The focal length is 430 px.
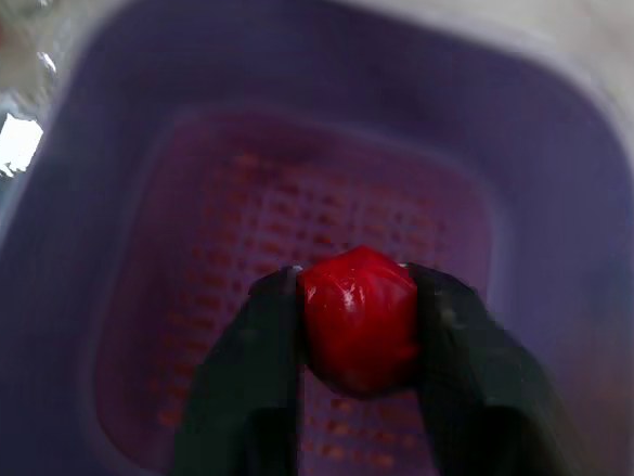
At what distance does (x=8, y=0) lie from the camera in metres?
0.175

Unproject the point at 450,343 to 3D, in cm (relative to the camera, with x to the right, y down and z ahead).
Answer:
(2.0, 1.6, 6.5)

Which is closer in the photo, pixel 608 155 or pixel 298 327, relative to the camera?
pixel 298 327

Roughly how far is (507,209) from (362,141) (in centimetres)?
6.0

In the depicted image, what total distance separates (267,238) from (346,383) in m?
0.093

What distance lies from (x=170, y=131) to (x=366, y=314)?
10.7cm

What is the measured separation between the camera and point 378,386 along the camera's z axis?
76 mm

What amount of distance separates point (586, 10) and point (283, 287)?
23.8 cm

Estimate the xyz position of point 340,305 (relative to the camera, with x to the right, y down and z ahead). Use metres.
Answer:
(0.004, 0.012, 0.076)

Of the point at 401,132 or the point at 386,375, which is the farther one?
the point at 401,132

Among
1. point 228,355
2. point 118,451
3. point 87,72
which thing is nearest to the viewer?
point 228,355

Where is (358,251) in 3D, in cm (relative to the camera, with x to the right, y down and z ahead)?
(0.8, 0.3, 8.7)

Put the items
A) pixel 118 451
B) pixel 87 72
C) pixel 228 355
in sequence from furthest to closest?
1. pixel 118 451
2. pixel 87 72
3. pixel 228 355

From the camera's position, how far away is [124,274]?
0.487 feet

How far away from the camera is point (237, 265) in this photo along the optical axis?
0.159 m

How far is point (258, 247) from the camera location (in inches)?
6.34

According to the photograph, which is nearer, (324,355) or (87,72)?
(324,355)

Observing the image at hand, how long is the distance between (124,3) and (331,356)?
0.304 ft

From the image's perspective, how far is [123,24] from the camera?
0.332ft

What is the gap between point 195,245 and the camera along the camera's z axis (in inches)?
6.19

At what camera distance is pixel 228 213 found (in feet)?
0.528

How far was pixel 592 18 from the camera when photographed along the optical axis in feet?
0.715

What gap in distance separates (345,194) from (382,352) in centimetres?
10.0
